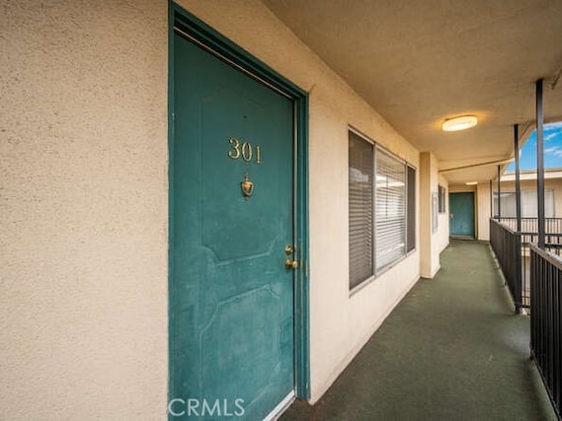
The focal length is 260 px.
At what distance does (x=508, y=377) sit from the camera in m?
2.08

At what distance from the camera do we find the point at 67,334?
75cm

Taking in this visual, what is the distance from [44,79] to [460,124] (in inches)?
149

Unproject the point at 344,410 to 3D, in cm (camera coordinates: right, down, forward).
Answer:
(43, 135, 176)

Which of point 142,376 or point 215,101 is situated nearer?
point 142,376

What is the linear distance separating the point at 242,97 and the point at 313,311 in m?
1.48

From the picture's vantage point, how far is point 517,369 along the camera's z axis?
2.19 m

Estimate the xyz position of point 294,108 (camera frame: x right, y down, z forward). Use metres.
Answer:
(0.10, -0.71, 1.82)

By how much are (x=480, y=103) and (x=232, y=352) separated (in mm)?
3401

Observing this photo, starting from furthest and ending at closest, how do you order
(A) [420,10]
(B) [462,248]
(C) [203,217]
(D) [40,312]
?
(B) [462,248] > (A) [420,10] > (C) [203,217] > (D) [40,312]

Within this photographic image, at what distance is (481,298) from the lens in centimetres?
391

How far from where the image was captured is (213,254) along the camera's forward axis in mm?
1292

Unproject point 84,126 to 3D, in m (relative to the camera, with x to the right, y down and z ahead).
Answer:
(-0.59, -0.25, 0.79)

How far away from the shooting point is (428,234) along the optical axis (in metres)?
5.15

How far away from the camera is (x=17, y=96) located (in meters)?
0.68

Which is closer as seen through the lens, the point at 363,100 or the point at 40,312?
the point at 40,312

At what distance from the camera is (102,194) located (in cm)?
83

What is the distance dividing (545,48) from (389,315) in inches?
116

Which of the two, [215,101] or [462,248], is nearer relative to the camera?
[215,101]

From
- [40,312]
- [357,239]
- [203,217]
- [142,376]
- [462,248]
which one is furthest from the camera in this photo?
[462,248]

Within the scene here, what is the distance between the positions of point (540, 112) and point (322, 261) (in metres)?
2.53

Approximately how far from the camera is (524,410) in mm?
1736

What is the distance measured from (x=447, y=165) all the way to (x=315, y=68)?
6.32 meters
